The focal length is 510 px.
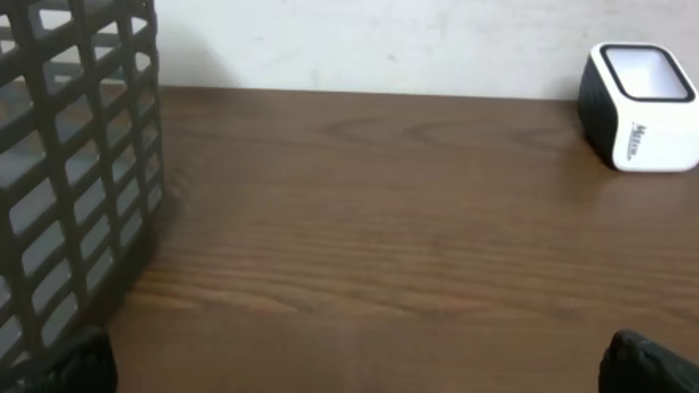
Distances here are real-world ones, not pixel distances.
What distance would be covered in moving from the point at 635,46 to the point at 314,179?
349 mm

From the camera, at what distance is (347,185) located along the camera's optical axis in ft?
1.49

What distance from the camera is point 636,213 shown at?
42.3 cm

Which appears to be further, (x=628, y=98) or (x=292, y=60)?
(x=292, y=60)

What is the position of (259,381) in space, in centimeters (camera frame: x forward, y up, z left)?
(28.8, -10.2, 5.0)

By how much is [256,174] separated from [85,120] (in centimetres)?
19.8

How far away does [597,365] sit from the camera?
0.30 meters

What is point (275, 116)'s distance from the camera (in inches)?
22.38

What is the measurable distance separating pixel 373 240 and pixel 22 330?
23.0 centimetres

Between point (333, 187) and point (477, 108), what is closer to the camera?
point (333, 187)

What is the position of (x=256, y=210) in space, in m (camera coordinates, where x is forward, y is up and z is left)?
(0.421, -0.011, 0.076)

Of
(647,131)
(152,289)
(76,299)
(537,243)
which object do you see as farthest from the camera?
(647,131)

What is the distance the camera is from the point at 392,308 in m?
0.33

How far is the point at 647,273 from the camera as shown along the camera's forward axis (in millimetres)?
363

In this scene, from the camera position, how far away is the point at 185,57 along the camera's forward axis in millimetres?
608

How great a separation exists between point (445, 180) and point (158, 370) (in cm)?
28.0

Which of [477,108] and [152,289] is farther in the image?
[477,108]

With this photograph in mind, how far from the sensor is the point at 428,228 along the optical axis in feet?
1.32

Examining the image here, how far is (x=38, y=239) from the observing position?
25.1 centimetres

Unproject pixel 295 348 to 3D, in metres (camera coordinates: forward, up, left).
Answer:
(0.308, -0.090, 0.032)

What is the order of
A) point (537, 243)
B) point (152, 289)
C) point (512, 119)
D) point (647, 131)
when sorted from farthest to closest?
point (512, 119) > point (647, 131) > point (537, 243) > point (152, 289)

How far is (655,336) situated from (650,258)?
0.270ft

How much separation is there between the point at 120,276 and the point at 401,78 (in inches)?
15.63
